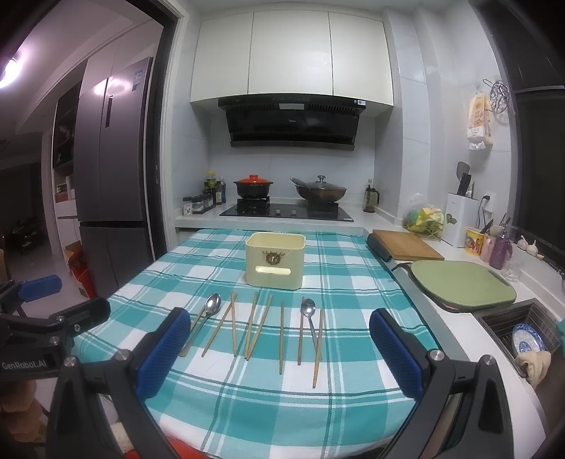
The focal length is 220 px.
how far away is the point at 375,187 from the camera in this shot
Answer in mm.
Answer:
About 1435 millimetres
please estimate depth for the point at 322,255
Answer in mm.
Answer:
About 829 millimetres
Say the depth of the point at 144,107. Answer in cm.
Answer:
About 85.9 centimetres
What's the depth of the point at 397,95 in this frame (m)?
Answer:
About 0.898 metres
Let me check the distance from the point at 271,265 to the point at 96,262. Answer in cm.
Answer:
About 157.2 centimetres
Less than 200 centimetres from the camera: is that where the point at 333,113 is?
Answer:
Yes
